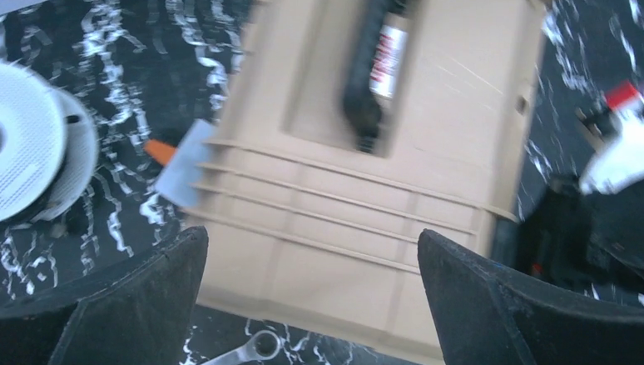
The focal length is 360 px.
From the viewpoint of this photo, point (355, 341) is 25.4 centimeters away.
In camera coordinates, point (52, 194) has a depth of 46.3 centimeters.
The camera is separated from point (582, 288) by 30.4 centimeters.
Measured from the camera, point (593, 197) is 26.8 centimeters away.
